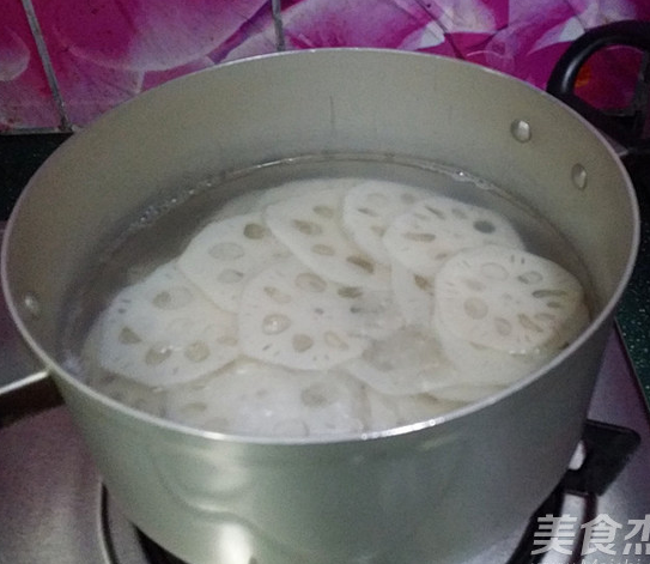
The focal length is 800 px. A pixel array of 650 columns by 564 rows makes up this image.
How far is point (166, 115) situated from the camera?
1.96ft

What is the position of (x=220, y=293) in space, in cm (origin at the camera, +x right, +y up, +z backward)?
(-7, -1, -56)

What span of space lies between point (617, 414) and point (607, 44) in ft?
0.89

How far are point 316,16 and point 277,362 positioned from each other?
43 cm

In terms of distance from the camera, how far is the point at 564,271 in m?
0.57

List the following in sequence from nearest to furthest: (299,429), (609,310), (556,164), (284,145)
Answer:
1. (609,310)
2. (299,429)
3. (556,164)
4. (284,145)

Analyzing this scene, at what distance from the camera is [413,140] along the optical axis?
0.67 meters

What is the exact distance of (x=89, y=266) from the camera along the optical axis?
61 centimetres

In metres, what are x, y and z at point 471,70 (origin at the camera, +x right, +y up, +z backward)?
(0.10, 0.15, -0.57)

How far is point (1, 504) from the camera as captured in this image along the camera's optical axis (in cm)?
58

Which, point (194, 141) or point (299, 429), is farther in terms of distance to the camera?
point (194, 141)

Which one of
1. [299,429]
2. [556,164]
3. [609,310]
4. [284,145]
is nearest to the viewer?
[609,310]

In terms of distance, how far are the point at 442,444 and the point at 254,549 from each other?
5.2 inches

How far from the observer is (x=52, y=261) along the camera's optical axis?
0.54 m

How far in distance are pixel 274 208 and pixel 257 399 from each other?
20cm

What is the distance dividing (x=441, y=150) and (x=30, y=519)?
42 centimetres

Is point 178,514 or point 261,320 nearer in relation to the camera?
point 178,514

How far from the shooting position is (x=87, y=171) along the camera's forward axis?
1.85 ft

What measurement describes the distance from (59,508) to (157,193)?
252 mm

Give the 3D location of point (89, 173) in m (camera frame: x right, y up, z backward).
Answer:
(-0.16, 0.08, -0.56)

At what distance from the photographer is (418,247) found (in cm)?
59

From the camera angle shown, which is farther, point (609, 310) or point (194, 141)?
point (194, 141)

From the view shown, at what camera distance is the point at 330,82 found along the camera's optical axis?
628 mm
